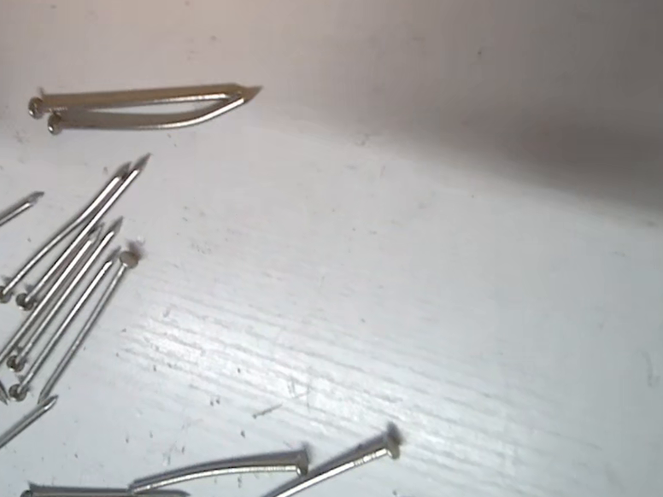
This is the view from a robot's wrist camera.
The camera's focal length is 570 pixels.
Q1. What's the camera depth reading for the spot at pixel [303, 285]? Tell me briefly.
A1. Estimated at 17.8 cm.

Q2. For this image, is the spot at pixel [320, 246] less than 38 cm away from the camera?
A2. yes

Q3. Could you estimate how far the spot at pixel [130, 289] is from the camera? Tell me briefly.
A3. Somewhere near 19.2 cm.

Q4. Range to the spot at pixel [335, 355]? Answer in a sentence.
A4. The spot at pixel [335, 355] sits about 18.2 cm away.

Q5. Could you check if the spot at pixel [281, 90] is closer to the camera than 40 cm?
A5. yes

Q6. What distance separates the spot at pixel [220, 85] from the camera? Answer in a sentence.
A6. I'd say 16.8 cm.

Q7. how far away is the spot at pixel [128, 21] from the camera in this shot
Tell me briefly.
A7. About 16.8 cm from the camera.

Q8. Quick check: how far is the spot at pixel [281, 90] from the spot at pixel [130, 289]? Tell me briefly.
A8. 8.3 cm

